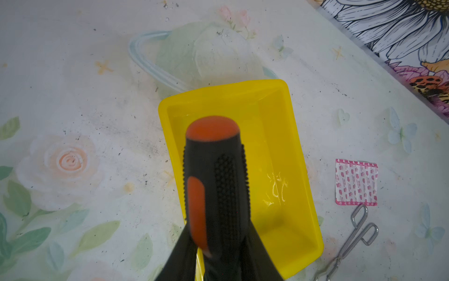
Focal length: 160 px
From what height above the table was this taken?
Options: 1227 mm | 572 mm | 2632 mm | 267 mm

267 mm

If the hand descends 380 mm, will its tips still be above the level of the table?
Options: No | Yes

No

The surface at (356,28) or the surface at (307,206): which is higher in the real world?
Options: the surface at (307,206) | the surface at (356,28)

the surface at (307,206)

